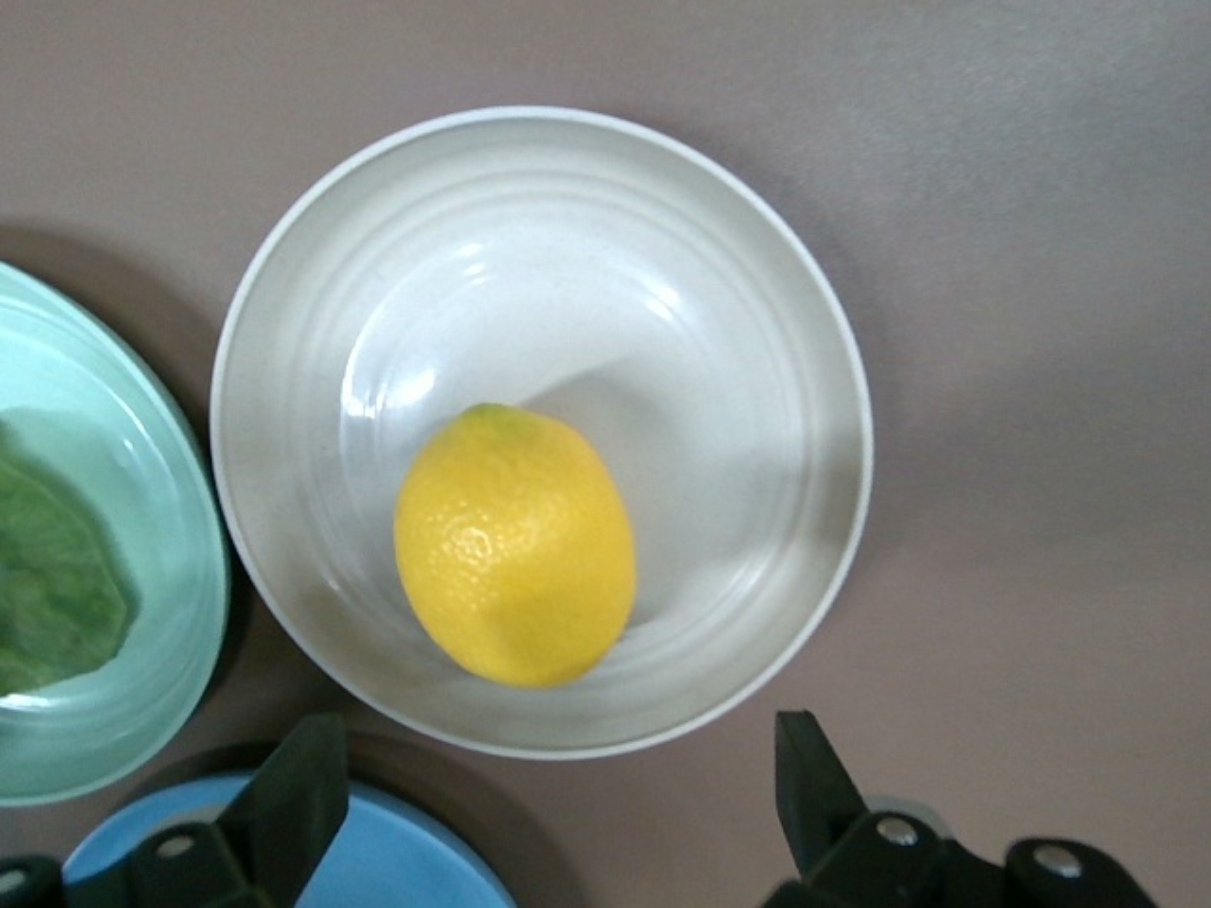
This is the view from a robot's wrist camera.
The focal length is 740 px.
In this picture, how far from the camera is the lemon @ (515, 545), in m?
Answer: 0.180 m
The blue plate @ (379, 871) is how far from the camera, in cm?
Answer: 26.4 cm
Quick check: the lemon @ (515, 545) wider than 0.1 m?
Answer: No
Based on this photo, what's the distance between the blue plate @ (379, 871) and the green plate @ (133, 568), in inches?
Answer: 5.5 in
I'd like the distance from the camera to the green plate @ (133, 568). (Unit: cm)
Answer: 25.7 cm
